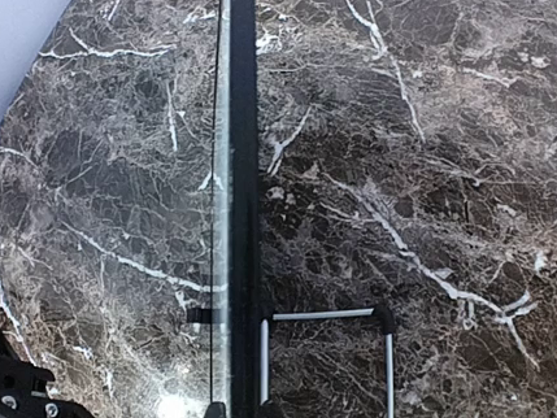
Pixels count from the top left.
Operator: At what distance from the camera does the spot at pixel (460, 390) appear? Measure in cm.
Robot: 29.0 cm
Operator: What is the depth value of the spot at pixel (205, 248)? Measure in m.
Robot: 0.399 m
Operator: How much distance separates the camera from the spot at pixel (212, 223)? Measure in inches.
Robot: 15.8 in
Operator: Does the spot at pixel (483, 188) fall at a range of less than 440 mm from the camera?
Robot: yes
